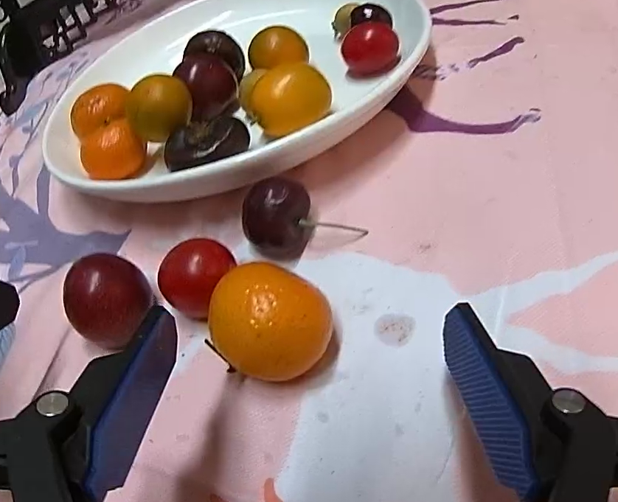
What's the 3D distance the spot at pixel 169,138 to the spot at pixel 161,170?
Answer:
1.2 inches.
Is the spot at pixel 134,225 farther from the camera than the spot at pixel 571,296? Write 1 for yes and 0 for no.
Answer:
1
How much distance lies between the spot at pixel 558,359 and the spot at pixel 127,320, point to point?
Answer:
6.0 inches.
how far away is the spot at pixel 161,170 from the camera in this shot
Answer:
9.2 inches.
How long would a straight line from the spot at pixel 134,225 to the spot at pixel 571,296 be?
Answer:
7.9 inches.
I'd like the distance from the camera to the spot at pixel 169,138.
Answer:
8.2 inches.
